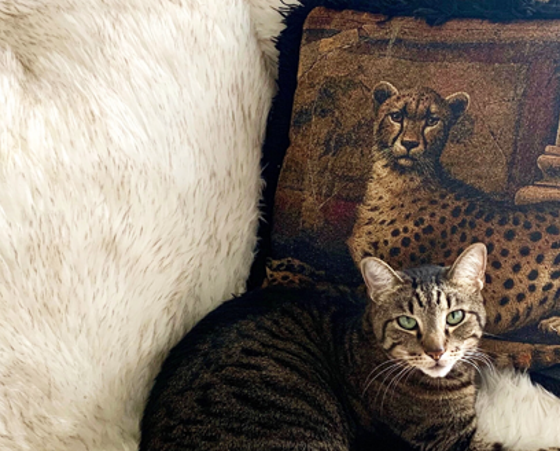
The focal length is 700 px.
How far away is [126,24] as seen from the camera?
3.50ft

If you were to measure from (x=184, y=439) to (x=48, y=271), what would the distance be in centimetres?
28

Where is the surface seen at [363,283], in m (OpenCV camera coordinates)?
(0.12, 0.09, 1.03)

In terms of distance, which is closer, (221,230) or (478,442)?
(478,442)

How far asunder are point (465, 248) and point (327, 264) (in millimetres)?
208

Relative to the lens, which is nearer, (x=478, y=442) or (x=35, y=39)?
(x=478, y=442)

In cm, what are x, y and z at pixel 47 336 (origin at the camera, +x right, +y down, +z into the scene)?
(-30, 14, 91)

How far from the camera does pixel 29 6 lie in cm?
112

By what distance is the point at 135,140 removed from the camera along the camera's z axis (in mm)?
1017

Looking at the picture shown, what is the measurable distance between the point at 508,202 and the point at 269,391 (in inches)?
16.4

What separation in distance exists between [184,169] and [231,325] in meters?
0.24

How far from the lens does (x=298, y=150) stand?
1055mm

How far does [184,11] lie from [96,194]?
0.33 meters

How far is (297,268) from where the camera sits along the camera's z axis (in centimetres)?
106

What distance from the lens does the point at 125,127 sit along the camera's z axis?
3.33 feet

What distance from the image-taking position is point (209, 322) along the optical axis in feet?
3.32

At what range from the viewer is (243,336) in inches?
38.5

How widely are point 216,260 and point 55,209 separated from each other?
0.85 ft

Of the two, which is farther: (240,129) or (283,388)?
(240,129)

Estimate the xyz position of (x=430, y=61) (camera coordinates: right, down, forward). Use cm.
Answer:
(21, -23, 98)

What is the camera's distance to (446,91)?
0.97m
